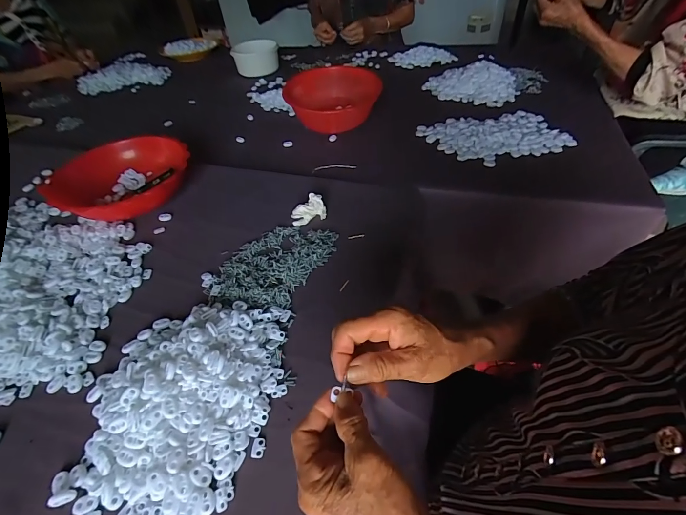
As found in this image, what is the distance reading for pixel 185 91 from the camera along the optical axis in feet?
3.594

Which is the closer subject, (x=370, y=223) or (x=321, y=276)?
(x=321, y=276)

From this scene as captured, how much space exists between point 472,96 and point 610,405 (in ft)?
3.011

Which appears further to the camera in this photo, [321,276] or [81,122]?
[81,122]

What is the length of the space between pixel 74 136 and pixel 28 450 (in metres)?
0.870

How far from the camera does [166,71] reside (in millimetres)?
1253

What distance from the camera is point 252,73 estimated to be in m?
1.185

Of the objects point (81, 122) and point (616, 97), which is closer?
point (616, 97)

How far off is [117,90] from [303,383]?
1282 mm

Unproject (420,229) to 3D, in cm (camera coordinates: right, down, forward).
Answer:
(15.8, -5.8, 70.4)

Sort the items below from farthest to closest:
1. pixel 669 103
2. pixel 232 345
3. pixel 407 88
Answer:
1. pixel 407 88
2. pixel 669 103
3. pixel 232 345

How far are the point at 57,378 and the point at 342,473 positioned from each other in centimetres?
39.7

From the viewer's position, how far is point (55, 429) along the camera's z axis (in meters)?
0.379

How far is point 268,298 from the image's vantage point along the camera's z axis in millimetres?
483

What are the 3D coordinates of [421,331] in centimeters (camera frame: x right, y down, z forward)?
(6.2, 5.8, 27.3)

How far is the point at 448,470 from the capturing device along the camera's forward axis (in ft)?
1.109

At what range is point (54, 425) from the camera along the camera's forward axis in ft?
1.252

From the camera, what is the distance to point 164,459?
335 mm

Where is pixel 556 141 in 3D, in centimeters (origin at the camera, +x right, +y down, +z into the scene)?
(45.4, -24.7, 73.0)

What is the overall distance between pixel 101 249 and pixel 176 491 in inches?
16.62

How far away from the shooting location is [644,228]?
59.2 cm

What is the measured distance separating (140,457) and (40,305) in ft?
0.986

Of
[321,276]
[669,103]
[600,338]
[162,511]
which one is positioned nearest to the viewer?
[600,338]
